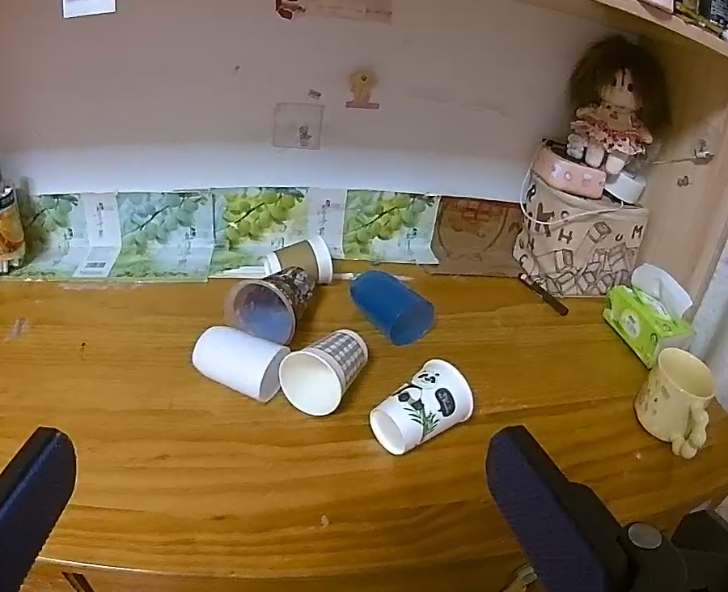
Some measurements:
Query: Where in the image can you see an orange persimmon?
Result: The camera can't see the orange persimmon from here.
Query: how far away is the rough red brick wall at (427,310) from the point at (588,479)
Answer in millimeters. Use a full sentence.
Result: This image doesn't seem to have a rough red brick wall in it.
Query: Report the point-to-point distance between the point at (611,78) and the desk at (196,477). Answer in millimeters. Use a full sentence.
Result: A string stretched from the point at (611,78) to the desk at (196,477) would measure 769 mm.
